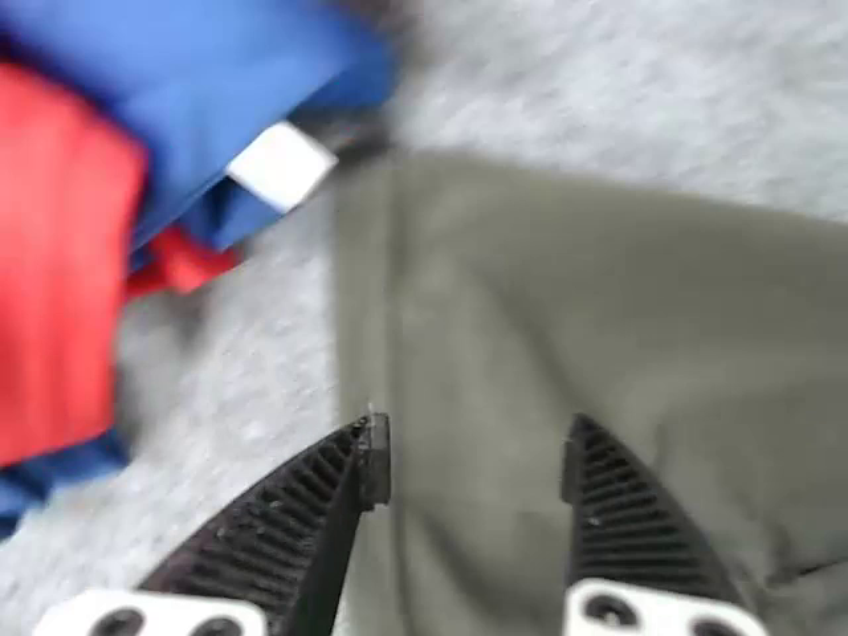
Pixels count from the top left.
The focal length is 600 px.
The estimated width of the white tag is 1.6 cm.
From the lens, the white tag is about 12.9 cm away.
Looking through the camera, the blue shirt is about 12.0 cm away.
